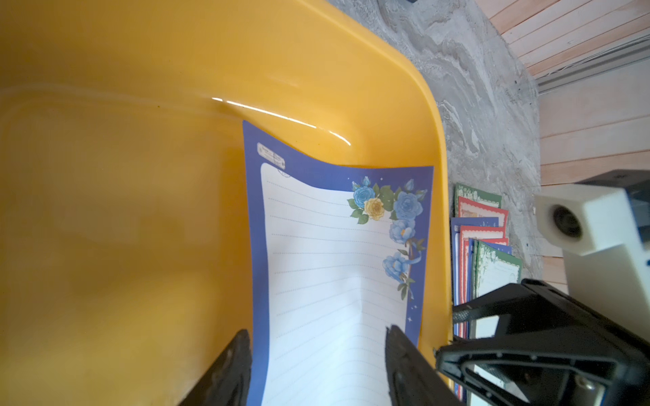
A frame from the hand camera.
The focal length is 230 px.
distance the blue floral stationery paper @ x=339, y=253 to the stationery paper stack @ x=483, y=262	0.291 m.
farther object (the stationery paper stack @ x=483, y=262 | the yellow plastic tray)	The stationery paper stack.
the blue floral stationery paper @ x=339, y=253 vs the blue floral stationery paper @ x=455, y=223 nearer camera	The blue floral stationery paper @ x=339, y=253.
